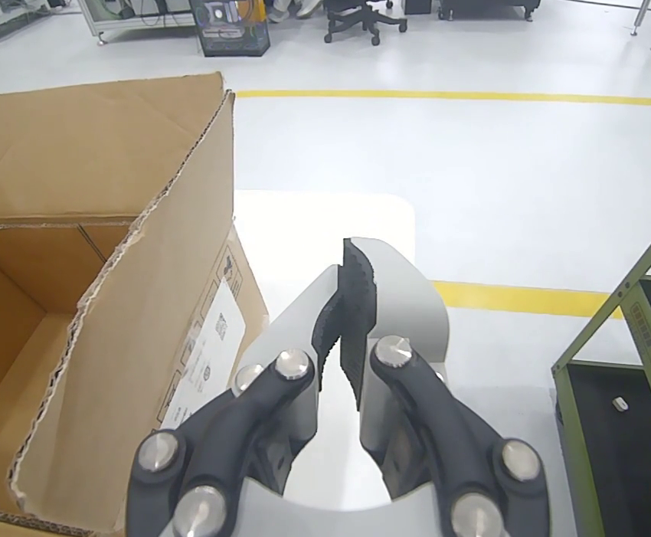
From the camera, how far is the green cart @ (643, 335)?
1.9 ft

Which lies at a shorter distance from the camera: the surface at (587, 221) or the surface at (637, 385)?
The surface at (637, 385)

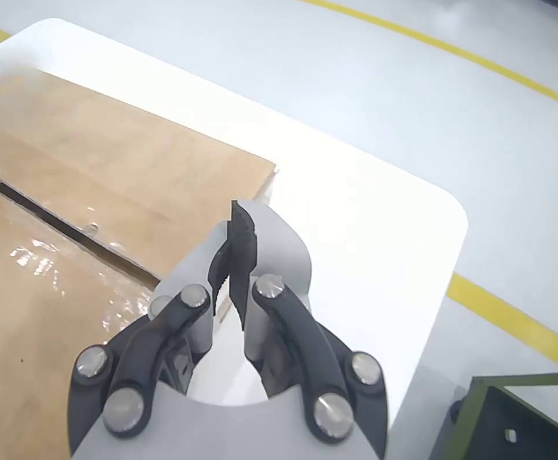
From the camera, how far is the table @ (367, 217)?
1.3 ft

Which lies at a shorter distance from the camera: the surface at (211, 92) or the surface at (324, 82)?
The surface at (211, 92)

